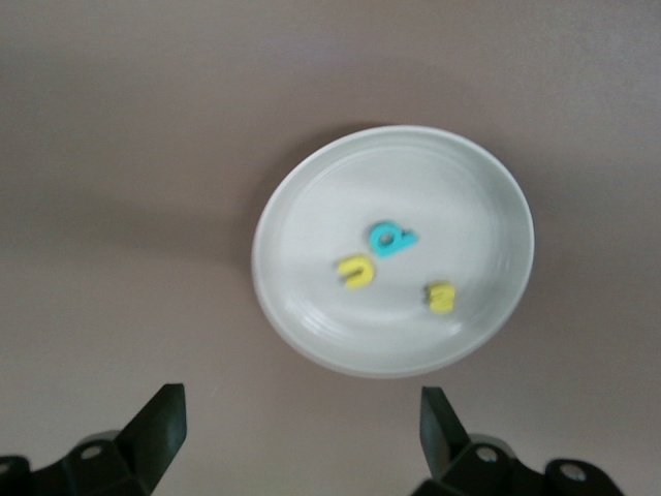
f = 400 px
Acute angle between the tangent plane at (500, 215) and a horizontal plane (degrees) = 34
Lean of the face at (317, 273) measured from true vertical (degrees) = 85
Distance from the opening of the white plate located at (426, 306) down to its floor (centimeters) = 2.1
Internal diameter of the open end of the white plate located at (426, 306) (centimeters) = 19.1
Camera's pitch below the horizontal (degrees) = 65
